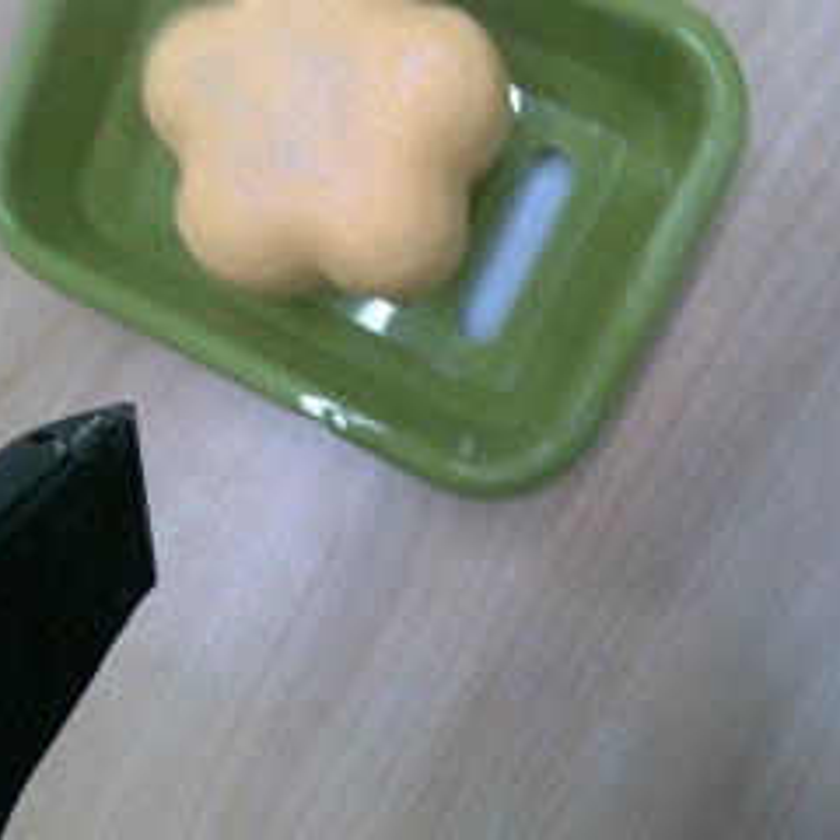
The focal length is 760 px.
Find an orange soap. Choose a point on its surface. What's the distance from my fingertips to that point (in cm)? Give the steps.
Where the fingertips would meet: pixel (513, 463), depth: about 11.2 cm
Orange soap: pixel (327, 141), depth: about 11.8 cm
Ahead = object depth - fingertip depth = 11.8 - 11.2 = 0.6 cm
Right of the fingertips: about -2.8 cm
Down from the fingertips: about -5.0 cm
Total distance = sqrt(ahead^2 + right^2 + down^2) = sqrt(0.6^2 + (-2.8)^2 + (-5.0)^2) = 5.8 cm
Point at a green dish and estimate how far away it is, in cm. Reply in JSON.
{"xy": [649, 264], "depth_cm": 12.3}
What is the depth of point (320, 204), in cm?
11.9
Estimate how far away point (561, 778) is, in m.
0.178
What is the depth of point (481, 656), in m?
0.177
